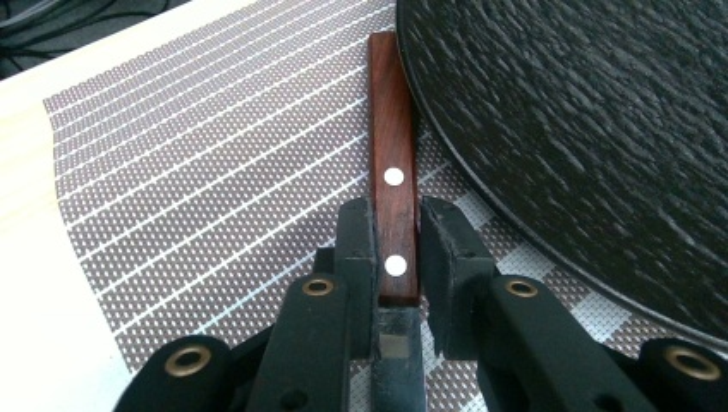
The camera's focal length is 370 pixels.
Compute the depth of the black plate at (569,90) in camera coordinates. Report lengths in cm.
It's about 12.5 centimeters away.
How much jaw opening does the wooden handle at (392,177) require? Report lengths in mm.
11 millimeters, roughly.
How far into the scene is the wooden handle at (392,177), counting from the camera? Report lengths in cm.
9.8 centimeters or so.
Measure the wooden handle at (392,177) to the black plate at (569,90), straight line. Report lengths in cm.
Straight line: 7.5 centimeters.
